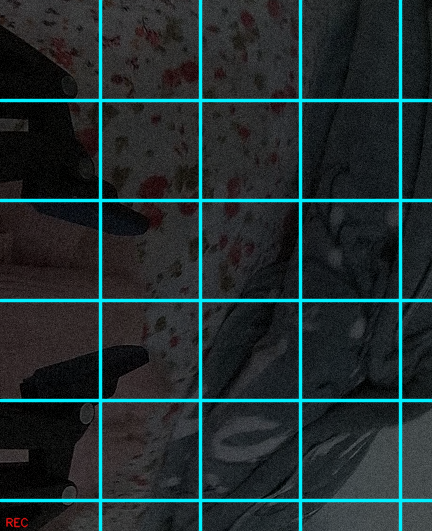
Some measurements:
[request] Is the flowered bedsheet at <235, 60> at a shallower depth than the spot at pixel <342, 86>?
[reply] Yes.
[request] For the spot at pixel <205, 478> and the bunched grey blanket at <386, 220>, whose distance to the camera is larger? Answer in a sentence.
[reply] Between the spot at pixel <205, 478> and the bunched grey blanket at <386, 220>, the object deeper in the scene is the spot at pixel <205, 478>.
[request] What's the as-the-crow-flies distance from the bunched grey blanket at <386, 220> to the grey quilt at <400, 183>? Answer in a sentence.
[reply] A string stretched from the bunched grey blanket at <386, 220> to the grey quilt at <400, 183> would measure 34 mm.
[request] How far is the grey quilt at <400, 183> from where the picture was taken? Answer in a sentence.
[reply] The grey quilt at <400, 183> appears at a camera distance of 192 mm.
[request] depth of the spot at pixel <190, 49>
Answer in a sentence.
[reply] The spot at pixel <190, 49> appears at a camera distance of 162 mm.
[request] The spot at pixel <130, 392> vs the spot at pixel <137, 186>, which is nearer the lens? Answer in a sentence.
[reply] The spot at pixel <130, 392> and the spot at pixel <137, 186> differ in depth, and the closer of them is the spot at pixel <137, 186>.
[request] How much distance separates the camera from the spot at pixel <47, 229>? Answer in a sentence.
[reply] The distance from the camera to the spot at pixel <47, 229> is 137 mm.
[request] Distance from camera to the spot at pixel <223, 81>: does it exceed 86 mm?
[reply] Yes.
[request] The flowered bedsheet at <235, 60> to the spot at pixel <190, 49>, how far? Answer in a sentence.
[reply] The flowered bedsheet at <235, 60> and the spot at pixel <190, 49> are 45 mm apart.
